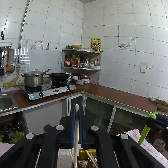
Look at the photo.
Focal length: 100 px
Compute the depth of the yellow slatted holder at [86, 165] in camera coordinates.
0.29 m.
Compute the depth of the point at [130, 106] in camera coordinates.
1.03 m.
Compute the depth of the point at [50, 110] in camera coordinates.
1.10 m.
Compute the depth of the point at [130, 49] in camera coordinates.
1.46 m.
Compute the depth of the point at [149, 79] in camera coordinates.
1.32 m.
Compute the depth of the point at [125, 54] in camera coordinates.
1.52 m.
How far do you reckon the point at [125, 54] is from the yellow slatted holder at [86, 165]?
1.66 m.
